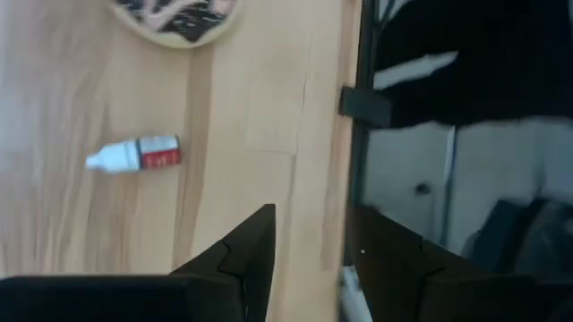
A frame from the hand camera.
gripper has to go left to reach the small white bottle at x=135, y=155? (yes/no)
Yes
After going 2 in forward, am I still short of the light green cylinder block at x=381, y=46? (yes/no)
No light green cylinder block in view
